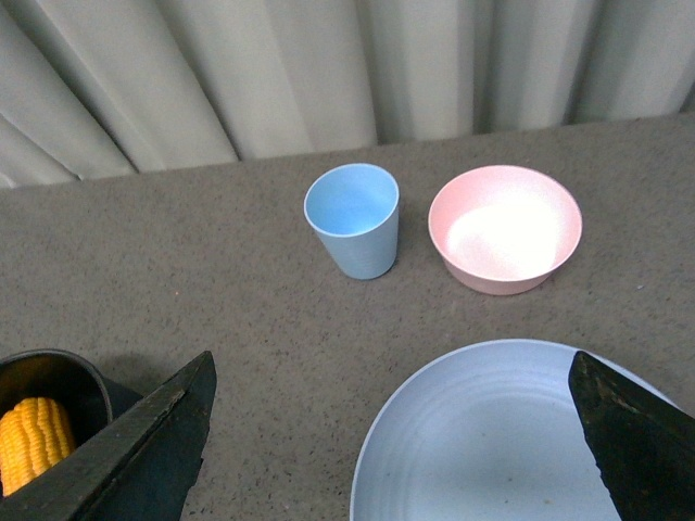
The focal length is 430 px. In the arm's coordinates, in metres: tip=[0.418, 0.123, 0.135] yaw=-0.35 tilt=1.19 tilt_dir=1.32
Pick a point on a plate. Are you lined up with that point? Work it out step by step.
Plate: pixel (476, 440)
Where the gripper would land if it went straight down: (442, 508)
Error right in the picture ≈ 0.028 m
Error up in the picture ≈ 0.040 m
Picture right, in the arm's axes = (cos(yaw), sin(yaw)) = (cos(-0.35), sin(-0.35)) = (0.939, -0.343)
Picture up, in the arm's axes = (-sin(yaw), cos(yaw)) = (0.343, 0.939)
Move = error right × picture right + error up × picture up = 0.028 × (0.939, -0.343) + 0.040 × (0.343, 0.939) = (0.040, 0.028) m
New position = tip + move = (0.418, 0.123) + (0.040, 0.028) = (0.458, 0.151) m
Distance to move = √(0.040² + 0.028²) = 0.049 m
Lined up (within 0.02 m)? 0.049 ≥ 0.02, so no
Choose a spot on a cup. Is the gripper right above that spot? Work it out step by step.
Cup: pixel (351, 203)
Where the gripper would land if it went straight down: (442, 508)
Error right in the picture ≈ -0.048 m
Error up in the picture ≈ 0.234 m
Picture right, in the arm's axes = (cos(yaw), sin(yaw)) = (cos(-0.35), sin(-0.35)) = (0.939, -0.343)
Picture up, in the arm's axes = (-sin(yaw), cos(yaw)) = (0.343, 0.939)
Move = error right × picture right + error up × picture up = -0.048 × (0.939, -0.343) + 0.234 × (0.343, 0.939) = (0.035, 0.236) m
New position = tip + move = (0.418, 0.123) + (0.035, 0.236) = (0.453, 0.359) m
Distance to move = √(0.035² + 0.236²) = 0.239 m
Lined up (within 0.02 m)? 0.239 ≥ 0.02, so no
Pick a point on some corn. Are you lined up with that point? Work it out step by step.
Corn: pixel (37, 439)
Where the gripper would land if it went straight down: (442, 508)
Error right in the picture ≈ -0.286 m
Error up in the picture ≈ 0.045 m
Picture right, in the arm's axes = (cos(yaw), sin(yaw)) = (cos(-0.35), sin(-0.35)) = (0.939, -0.343)
Picture up, in the arm's axes = (-sin(yaw), cos(yaw)) = (0.343, 0.939)
Move = error right × picture right + error up × picture up = -0.286 × (0.939, -0.343) + 0.045 × (0.343, 0.939) = (-0.253, 0.140) m
New position = tip + move = (0.418, 0.123) + (-0.253, 0.140) = (0.165, 0.263) m
Distance to move = √((-0.253)² + 0.140²) = 0.289 m
Lined up (within 0.02 m)? 0.289 ≥ 0.02, so no
